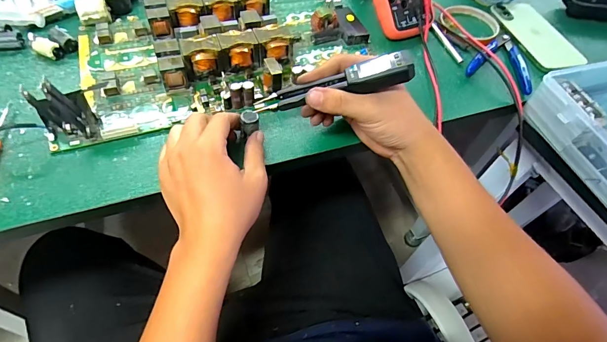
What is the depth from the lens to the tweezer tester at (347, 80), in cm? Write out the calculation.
Opposite edges: (255, 112), (412, 58)
True size across the view ≈ 15.2 cm
Apparent size = √((412 - 255)² + (112 - 58)²) = 166 px
Focal length ≈ 360 px
Distance = focal length × true size / apparent size = 360 × 15.2 / 166 = 33.0 cm
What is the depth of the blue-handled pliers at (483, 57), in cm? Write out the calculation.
Opposite edges: (466, 67), (532, 88)
True size across the view ≈ 9.1 cm
Apparent size = √((532 - 466)² + (88 - 67)²) = 69 px
Distance = focal length × true size / apparent size = 360 × 9.1 / 69 = 47.5 cm
